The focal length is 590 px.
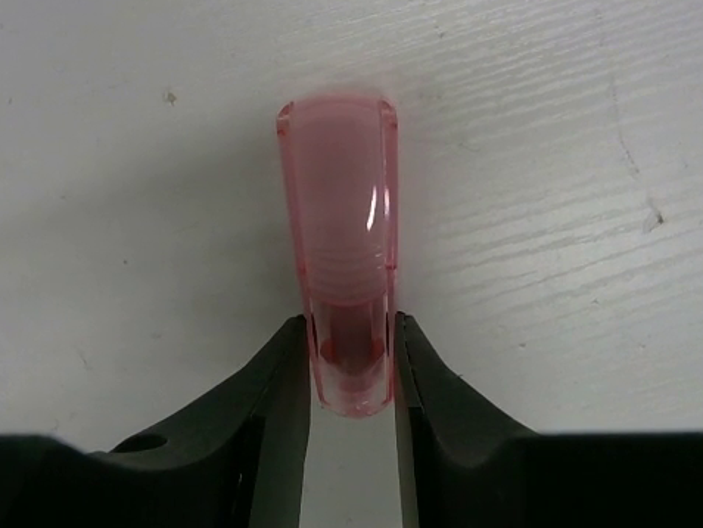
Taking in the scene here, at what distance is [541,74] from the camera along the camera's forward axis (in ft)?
0.438

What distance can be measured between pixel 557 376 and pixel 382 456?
2.29 inches

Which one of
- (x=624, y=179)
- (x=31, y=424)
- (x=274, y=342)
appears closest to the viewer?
(x=274, y=342)

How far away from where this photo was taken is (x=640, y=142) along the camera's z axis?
13.9 cm

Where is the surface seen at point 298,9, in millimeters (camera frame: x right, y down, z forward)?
(-12, -57, 129)

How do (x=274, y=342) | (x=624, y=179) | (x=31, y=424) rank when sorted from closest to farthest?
(x=274, y=342)
(x=624, y=179)
(x=31, y=424)

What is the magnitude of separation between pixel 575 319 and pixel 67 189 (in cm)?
13.8

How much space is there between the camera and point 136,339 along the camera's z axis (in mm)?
164

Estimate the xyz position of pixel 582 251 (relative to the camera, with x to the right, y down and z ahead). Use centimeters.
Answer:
(6.1, -0.3, 15.1)

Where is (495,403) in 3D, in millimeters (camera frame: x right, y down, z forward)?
(43, 41, 171)

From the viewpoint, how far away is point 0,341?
0.165 metres

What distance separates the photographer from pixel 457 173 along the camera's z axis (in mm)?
143

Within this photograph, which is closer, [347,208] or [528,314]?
[347,208]

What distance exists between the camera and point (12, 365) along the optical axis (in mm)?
168

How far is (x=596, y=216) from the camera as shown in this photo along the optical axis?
0.483 ft

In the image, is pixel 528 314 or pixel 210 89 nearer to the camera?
pixel 210 89

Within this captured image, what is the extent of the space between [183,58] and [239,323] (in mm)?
70

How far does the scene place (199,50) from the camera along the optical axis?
13.3 centimetres

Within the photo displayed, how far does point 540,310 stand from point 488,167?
44mm

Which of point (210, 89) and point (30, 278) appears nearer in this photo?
point (210, 89)

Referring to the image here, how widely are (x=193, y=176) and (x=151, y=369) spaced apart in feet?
0.195

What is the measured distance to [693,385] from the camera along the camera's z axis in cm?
16.7

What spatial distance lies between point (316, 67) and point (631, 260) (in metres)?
0.096
